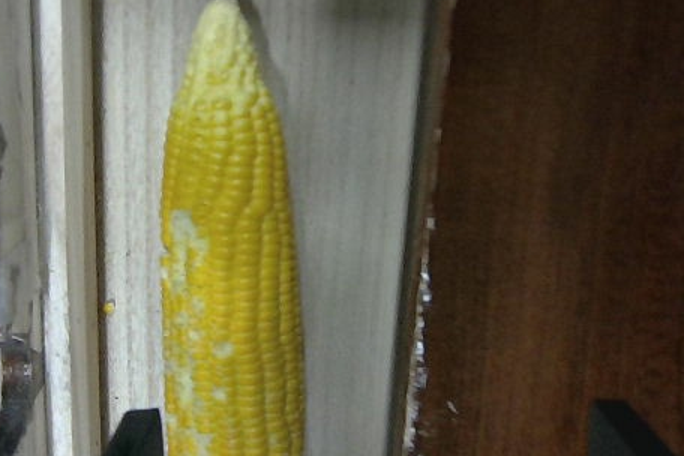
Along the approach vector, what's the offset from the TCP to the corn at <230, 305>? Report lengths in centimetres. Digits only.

7.2

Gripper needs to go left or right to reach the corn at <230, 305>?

left

